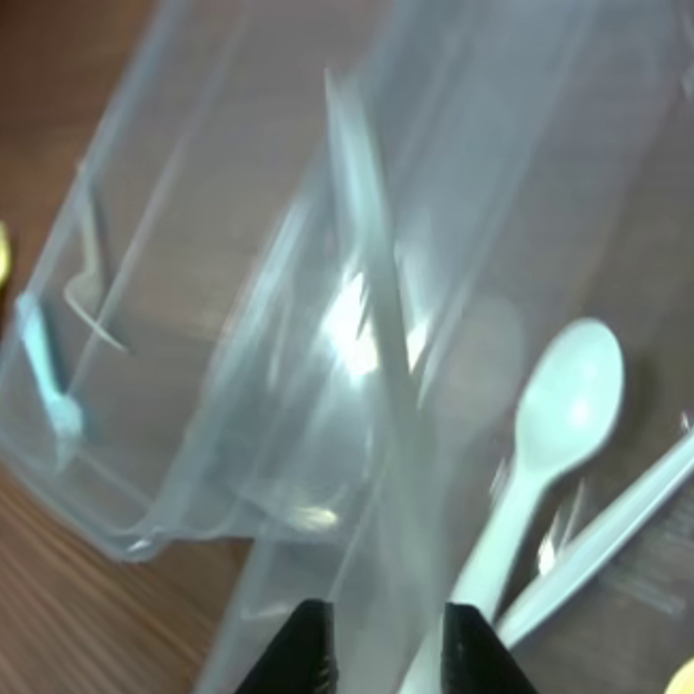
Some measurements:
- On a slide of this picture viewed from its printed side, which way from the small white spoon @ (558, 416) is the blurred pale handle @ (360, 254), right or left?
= left
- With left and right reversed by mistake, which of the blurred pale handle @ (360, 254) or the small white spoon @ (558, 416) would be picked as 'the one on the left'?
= the small white spoon
